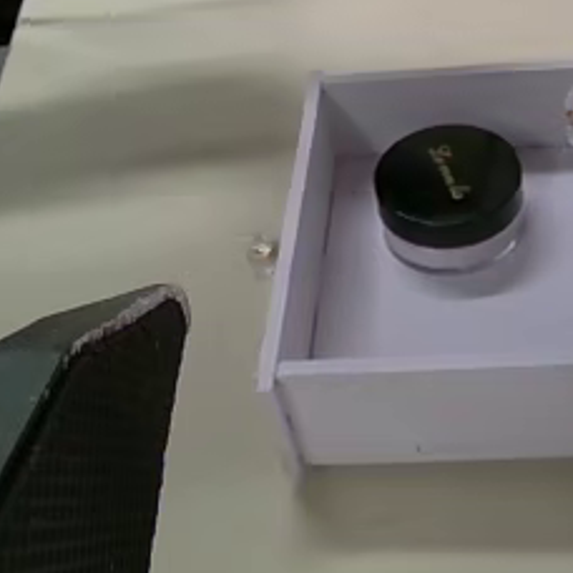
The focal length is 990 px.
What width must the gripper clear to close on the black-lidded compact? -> 0.051 meters
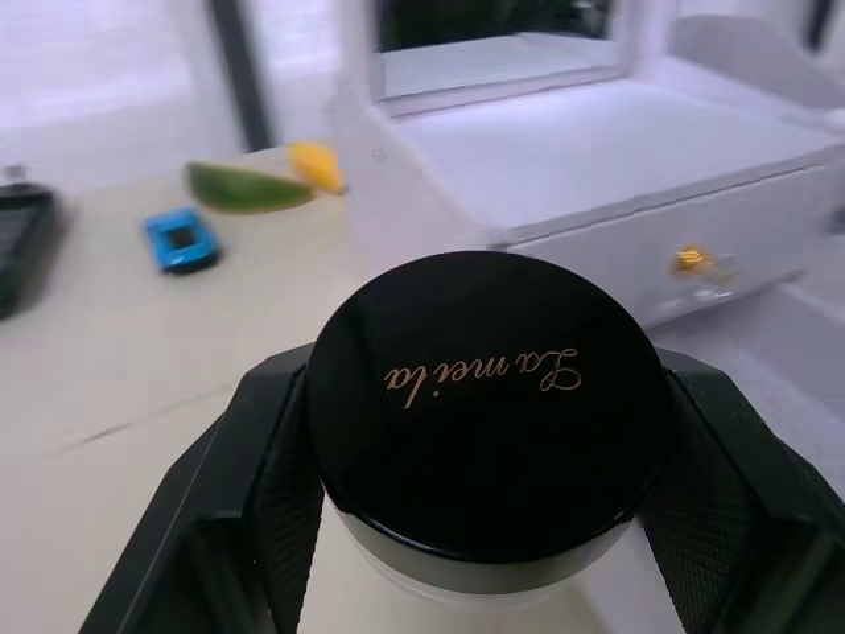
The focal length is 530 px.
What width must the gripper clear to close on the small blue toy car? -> 0.043 meters
